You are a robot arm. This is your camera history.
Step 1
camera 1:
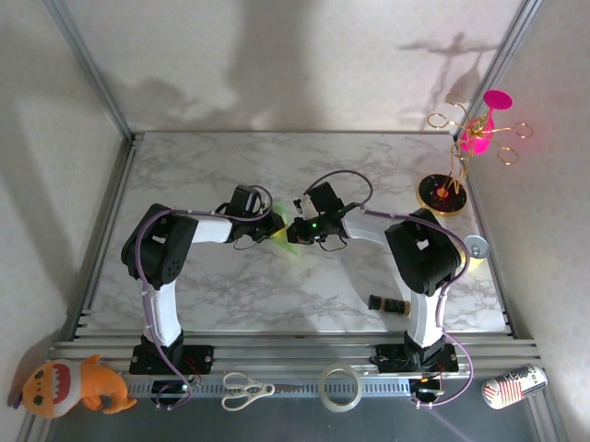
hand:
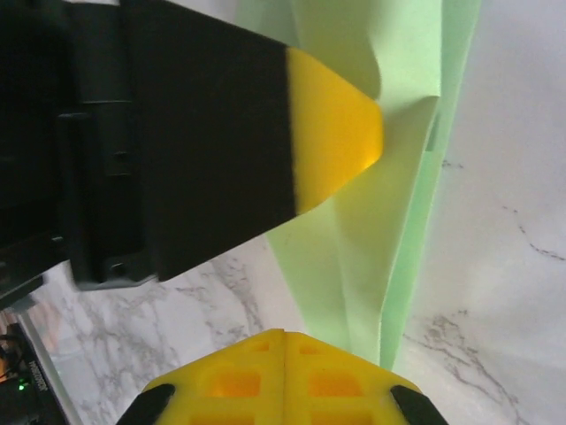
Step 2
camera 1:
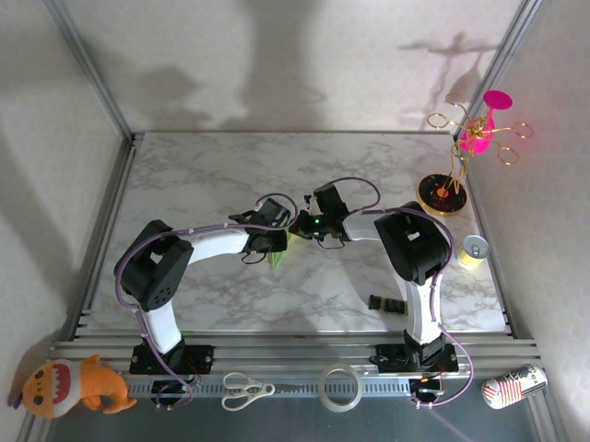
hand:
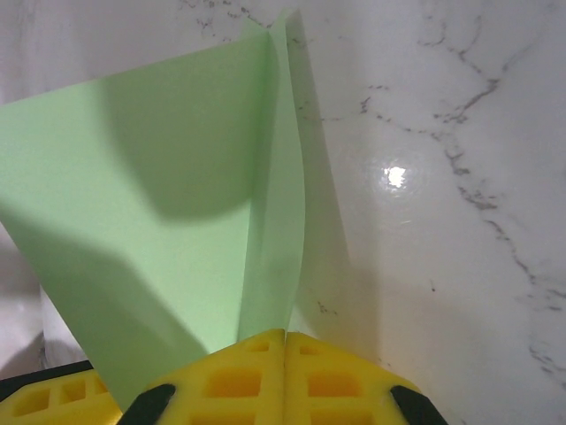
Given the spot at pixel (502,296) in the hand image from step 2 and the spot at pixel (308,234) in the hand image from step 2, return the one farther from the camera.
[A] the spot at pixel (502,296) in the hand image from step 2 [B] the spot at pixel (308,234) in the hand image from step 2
B
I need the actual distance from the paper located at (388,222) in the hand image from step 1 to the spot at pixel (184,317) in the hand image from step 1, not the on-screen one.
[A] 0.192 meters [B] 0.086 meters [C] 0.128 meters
C
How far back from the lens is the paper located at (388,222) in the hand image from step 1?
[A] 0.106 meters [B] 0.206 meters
A
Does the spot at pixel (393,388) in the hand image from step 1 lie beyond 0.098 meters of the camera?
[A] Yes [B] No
B
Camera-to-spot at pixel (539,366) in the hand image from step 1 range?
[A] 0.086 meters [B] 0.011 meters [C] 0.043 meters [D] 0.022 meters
A
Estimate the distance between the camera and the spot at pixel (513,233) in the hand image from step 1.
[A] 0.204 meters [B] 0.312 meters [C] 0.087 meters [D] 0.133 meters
C
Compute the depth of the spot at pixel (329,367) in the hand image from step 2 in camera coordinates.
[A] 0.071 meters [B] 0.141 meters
A
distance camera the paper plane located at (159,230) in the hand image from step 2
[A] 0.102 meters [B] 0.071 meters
A
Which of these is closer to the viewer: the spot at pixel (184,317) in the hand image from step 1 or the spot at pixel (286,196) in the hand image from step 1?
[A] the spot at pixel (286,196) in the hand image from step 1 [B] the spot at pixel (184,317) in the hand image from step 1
A
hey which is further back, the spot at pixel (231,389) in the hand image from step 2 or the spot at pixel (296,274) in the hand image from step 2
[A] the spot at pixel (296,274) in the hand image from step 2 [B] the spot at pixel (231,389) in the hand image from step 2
A
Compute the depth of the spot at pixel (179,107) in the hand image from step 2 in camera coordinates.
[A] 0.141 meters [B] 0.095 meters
B
